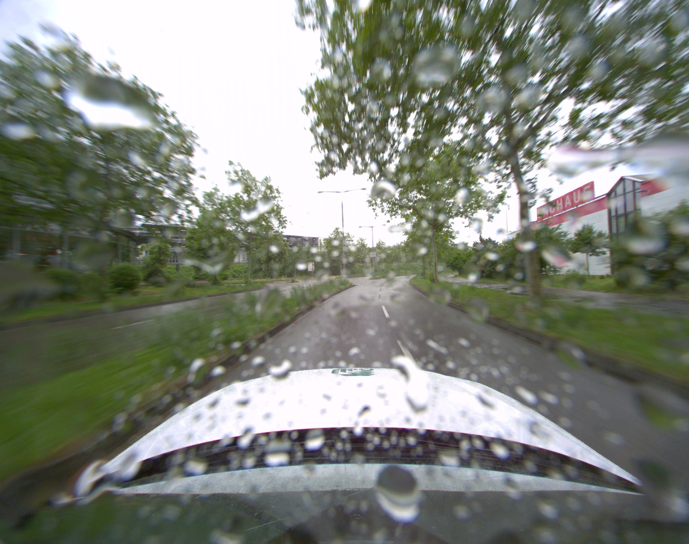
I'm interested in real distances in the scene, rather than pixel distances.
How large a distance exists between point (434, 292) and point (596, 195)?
30349 mm

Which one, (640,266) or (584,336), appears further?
(640,266)

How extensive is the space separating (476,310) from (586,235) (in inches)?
938

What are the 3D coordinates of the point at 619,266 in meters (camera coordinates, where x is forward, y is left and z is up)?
(12.86, -13.47, 0.19)

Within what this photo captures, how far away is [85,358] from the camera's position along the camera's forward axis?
358cm

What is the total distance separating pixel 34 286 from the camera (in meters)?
16.6

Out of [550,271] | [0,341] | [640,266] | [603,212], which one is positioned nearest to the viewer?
[0,341]

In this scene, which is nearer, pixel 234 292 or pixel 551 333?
pixel 551 333

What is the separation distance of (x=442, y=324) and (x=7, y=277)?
26.4 metres

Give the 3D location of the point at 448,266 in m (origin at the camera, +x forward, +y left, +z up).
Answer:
(49.95, -19.28, 0.87)

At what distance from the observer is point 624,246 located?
11.9m

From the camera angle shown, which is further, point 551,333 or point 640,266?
point 640,266

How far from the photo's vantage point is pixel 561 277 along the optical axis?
17668mm

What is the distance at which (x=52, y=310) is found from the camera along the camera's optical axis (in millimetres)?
9436

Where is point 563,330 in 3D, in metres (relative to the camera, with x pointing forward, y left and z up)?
(5.67, -4.70, -1.31)

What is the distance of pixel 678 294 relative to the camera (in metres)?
10.3

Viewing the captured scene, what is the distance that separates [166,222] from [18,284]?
10034mm

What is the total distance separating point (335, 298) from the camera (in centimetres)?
1493

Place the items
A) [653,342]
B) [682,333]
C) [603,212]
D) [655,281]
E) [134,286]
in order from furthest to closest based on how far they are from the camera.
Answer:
[603,212], [134,286], [655,281], [682,333], [653,342]

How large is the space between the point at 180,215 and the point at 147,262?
45.4 m

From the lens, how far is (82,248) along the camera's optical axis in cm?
2970

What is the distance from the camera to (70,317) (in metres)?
9.02

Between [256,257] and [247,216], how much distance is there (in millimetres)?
50895
